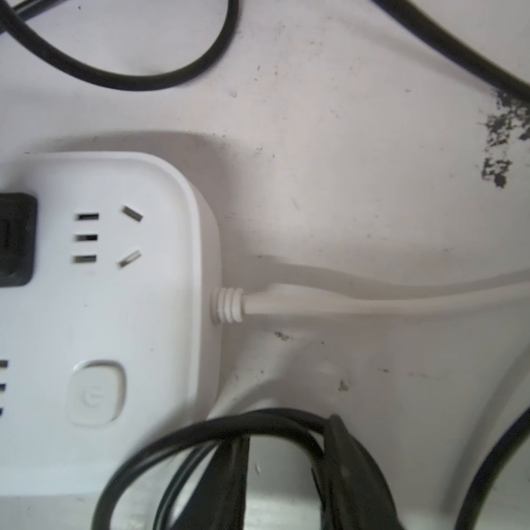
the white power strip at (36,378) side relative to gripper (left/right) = Left
